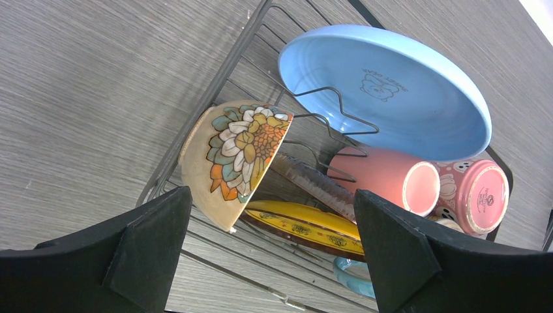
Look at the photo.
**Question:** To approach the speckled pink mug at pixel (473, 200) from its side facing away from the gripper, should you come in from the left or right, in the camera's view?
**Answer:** right

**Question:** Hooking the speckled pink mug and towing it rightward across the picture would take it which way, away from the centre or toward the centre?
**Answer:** away from the centre

